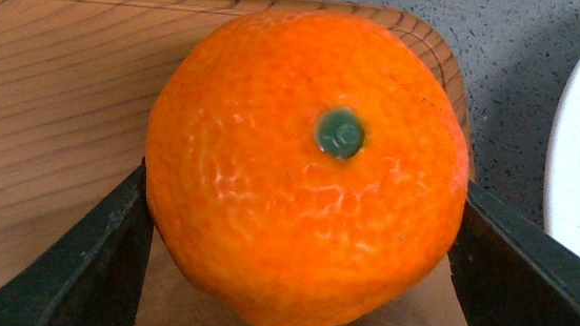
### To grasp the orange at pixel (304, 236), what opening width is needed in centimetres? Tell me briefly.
Approximately 6.2 cm.

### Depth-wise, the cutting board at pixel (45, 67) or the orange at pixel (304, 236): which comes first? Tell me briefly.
Going with the orange.

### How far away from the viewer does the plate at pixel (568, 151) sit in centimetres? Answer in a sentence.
The plate at pixel (568, 151) sits about 13.9 cm away.

